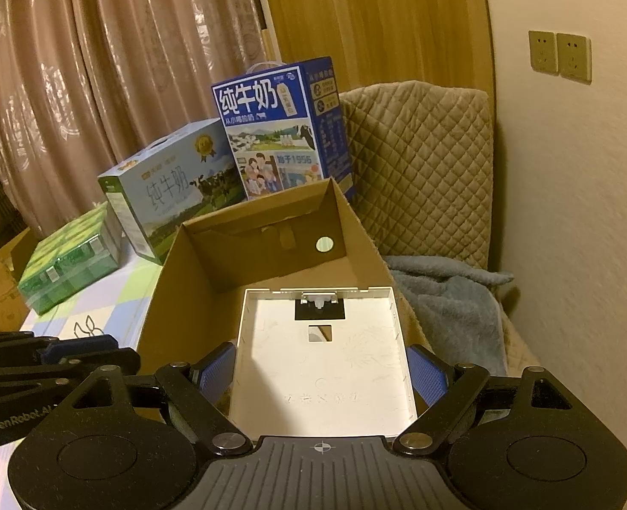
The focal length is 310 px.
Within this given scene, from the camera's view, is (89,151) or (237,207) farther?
(89,151)

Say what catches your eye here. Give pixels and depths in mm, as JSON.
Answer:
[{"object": "quilted chair", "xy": [421, 169], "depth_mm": 657}, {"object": "open cardboard box", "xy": [169, 284], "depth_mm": 323}, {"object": "flat white plastic tray", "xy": [323, 361], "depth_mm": 140}]

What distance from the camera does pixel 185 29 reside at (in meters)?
1.08

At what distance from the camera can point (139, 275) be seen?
1.886 ft

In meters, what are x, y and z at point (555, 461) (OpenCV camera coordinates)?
(0.047, 0.039, 0.039)

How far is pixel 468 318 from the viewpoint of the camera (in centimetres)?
59.9

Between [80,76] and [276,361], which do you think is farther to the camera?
[80,76]

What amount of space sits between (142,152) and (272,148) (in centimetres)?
26.3

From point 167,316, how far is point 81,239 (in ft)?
1.50

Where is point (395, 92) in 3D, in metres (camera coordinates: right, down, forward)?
(0.166, -0.335, 0.584)

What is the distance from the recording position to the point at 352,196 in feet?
2.10

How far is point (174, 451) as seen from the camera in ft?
0.16

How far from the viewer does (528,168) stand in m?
0.61

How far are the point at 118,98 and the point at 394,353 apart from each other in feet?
5.30

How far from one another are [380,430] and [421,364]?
0.03 m

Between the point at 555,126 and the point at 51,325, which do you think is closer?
the point at 555,126

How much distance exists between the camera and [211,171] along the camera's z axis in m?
0.63

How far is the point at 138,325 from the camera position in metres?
0.45
